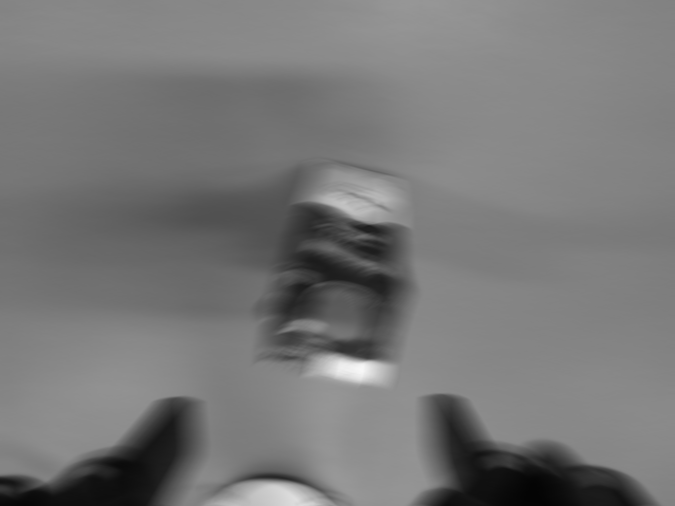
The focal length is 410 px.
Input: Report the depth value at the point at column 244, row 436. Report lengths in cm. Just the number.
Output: 57.3
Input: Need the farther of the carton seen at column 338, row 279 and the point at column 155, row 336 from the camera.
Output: point at column 155, row 336
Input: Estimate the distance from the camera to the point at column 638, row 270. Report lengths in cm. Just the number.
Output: 44.2
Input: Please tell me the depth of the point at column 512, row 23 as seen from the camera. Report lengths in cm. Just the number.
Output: 34.0
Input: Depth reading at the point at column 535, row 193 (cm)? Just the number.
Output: 40.6
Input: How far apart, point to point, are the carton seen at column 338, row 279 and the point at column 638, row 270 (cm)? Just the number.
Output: 38.7
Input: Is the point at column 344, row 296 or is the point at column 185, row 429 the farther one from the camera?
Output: point at column 344, row 296
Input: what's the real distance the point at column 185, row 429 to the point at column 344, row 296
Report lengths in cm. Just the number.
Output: 11.1
